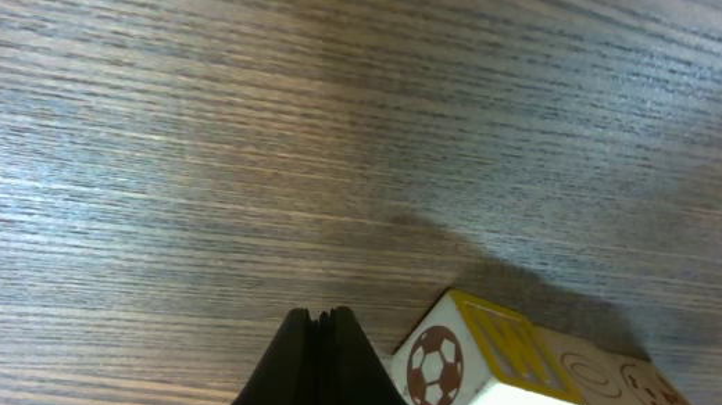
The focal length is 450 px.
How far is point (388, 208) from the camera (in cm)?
10.8
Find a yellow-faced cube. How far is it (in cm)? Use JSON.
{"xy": [478, 372], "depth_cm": 10.0}
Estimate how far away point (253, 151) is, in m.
0.097
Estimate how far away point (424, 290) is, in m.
0.122
